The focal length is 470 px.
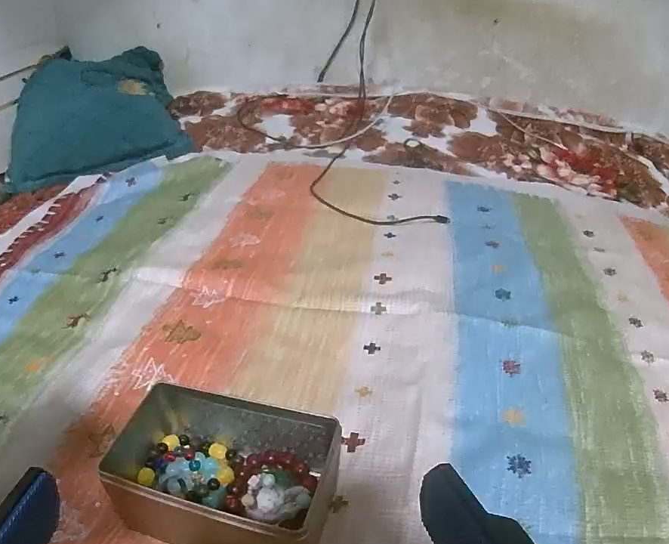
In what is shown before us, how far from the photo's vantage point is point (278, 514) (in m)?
0.286

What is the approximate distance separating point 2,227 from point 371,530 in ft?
2.586

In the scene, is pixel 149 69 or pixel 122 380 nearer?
pixel 122 380

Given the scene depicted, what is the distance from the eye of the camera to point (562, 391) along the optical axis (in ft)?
1.312

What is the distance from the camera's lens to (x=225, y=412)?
1.038 feet

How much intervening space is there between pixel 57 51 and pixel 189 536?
4.645ft

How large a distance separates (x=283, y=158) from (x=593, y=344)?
0.630m

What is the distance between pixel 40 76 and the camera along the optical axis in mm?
1014

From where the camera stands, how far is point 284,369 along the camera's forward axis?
0.420m

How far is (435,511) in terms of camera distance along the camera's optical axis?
0.335 feet

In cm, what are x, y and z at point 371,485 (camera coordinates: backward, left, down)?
(-31.6, -3.2, 15.4)

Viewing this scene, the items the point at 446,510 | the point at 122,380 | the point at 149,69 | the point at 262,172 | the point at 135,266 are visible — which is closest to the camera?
the point at 446,510

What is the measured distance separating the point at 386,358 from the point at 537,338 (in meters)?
0.171

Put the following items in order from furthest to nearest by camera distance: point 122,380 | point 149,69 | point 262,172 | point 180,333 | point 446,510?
point 149,69, point 262,172, point 180,333, point 122,380, point 446,510

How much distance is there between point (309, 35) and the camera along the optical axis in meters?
1.067

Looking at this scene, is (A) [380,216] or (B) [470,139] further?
(B) [470,139]

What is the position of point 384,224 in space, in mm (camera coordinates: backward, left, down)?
(-655, -72, -67)

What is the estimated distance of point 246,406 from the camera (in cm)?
30.7

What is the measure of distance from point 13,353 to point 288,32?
0.990 metres

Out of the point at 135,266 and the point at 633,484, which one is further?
the point at 135,266

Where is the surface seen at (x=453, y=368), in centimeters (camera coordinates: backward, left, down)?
(-42.1, -11.4, 8.6)

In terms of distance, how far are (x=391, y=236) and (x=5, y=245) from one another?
0.612 m

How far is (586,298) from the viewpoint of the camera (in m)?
0.530
